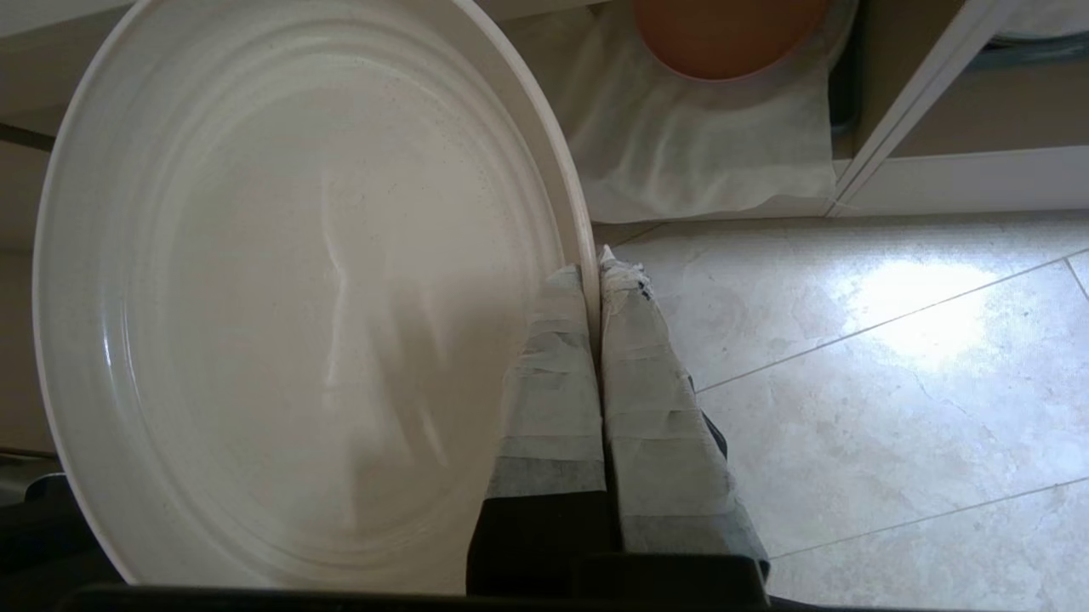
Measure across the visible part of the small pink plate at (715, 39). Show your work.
Physical size: about 16.1 cm
Endpoints: (642, 39), (804, 39)
Size in the image = 804 - 642 = 162 px
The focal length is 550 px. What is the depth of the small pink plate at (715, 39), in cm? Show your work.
Distance from the camera = focal length * physical size / size in the image = 550 * 16.1 / 162 = 54.7 cm
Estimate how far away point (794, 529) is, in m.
0.986
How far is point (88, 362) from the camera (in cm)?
17.8
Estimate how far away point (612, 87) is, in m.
0.626
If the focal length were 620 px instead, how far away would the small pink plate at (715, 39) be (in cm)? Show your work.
Distance from the camera = focal length * physical size / size in the image = 620 * 16.1 / 162 = 61.6 cm
